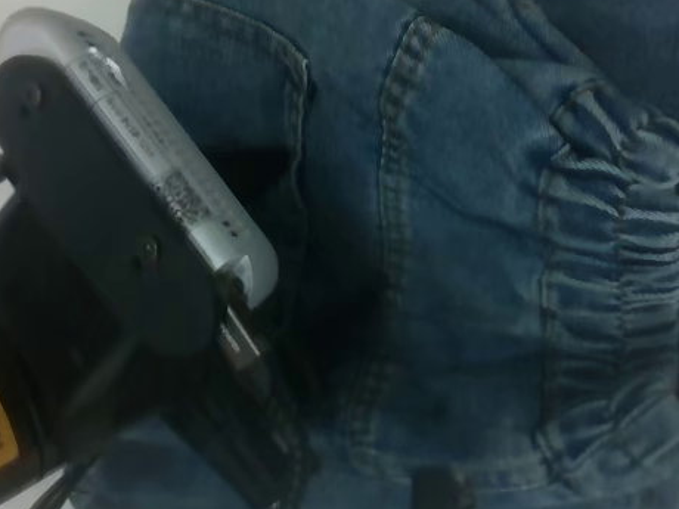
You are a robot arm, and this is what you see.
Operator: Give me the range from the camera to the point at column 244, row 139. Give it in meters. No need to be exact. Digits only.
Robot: 0.34
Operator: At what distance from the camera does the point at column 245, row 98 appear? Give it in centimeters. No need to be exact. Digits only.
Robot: 34
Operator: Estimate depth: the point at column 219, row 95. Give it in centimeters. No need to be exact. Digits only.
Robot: 34
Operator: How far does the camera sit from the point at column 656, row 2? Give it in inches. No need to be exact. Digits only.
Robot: 13
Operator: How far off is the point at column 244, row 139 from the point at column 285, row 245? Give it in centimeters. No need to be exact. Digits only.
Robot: 4
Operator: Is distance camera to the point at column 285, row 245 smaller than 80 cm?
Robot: Yes
